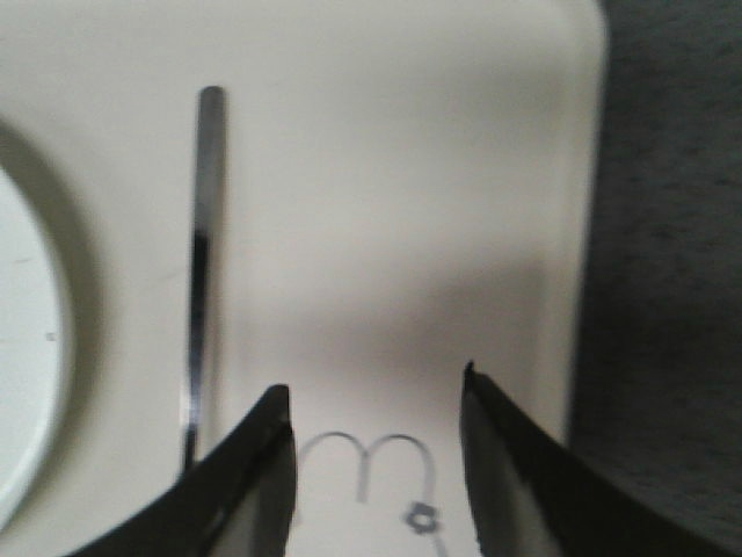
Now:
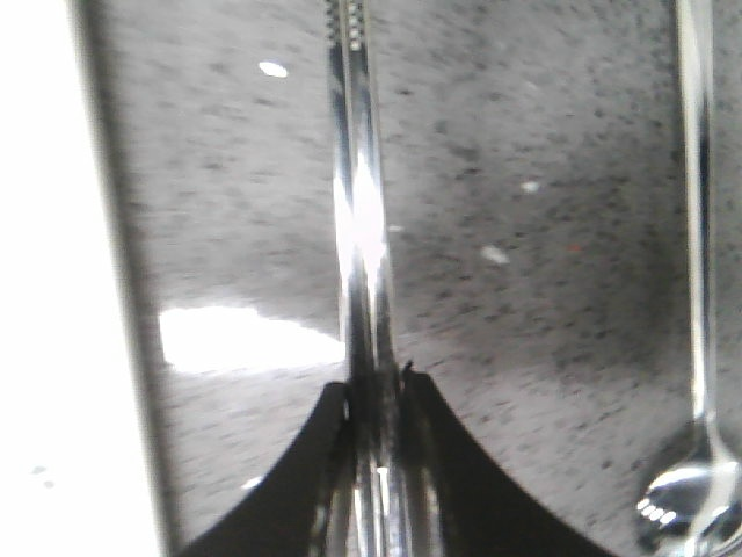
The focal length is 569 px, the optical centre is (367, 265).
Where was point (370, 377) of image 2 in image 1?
moved
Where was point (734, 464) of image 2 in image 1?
out of view
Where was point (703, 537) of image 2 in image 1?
out of view
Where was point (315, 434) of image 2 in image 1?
on the gripper
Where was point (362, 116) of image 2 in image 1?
moved
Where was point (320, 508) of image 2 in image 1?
on the gripper
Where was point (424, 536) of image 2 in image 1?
on the gripper
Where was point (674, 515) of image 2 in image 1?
out of view
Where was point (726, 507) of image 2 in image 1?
out of view
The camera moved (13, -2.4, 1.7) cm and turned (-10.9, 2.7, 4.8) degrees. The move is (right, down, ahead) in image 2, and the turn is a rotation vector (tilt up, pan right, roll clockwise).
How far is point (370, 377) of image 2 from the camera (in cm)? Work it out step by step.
Match in image 1: it moved, so can't triangulate
Depth ≈ 11.3 cm
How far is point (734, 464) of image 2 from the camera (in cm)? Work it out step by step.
Match in image 1: out of view, so can't triangulate
Depth ≈ 17.3 cm
